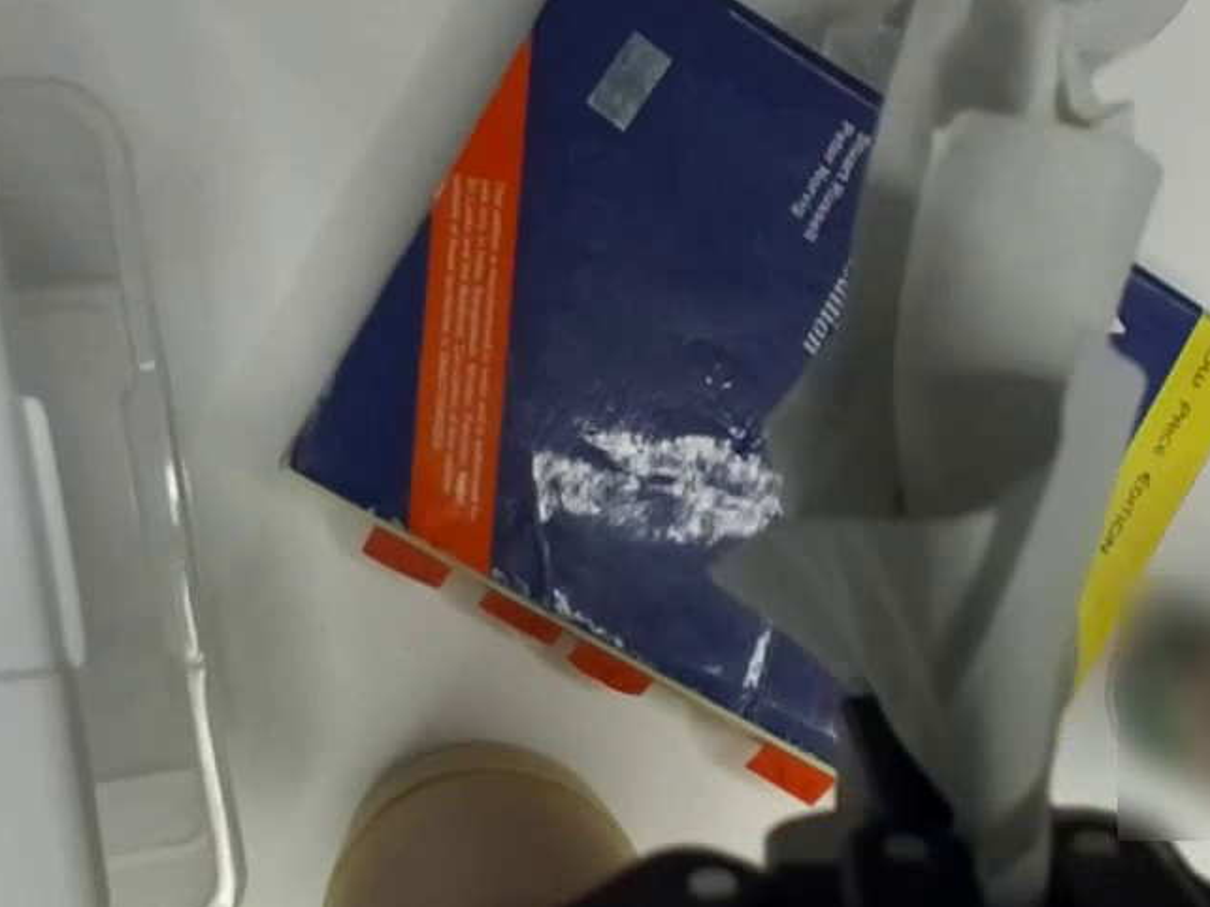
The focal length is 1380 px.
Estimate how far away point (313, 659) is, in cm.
43.0
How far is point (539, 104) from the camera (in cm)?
39.2
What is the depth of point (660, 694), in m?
0.448
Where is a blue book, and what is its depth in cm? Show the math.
Position in the image: (598, 327)
Edges: (546, 639), (857, 84)
Apparent size = sqrt((857 - 546)^2 + (639 - 84)^2) = 636 px
Physical size: about 18.7 cm
Depth = focal length * physical size / apparent size = 1380 * 18.7 / 636 = 40.6 cm
